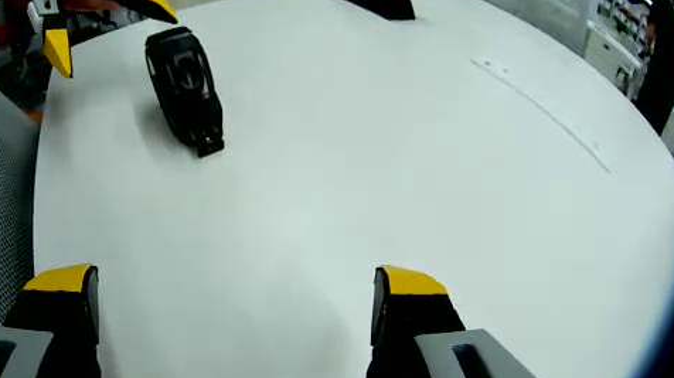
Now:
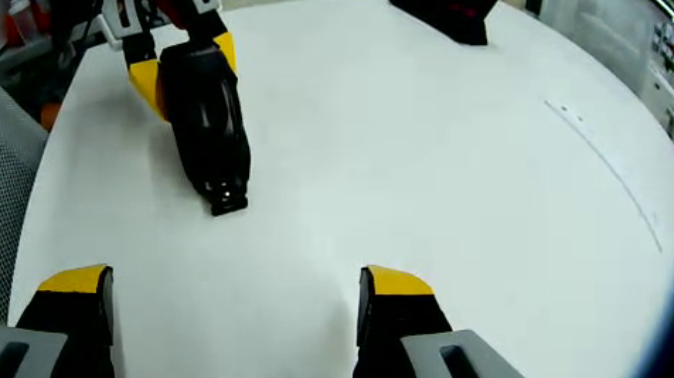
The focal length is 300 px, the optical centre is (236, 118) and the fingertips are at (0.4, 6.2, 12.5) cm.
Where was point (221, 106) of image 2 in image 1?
[199, 73]
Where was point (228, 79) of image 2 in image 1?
[202, 54]
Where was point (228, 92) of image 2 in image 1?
[203, 63]
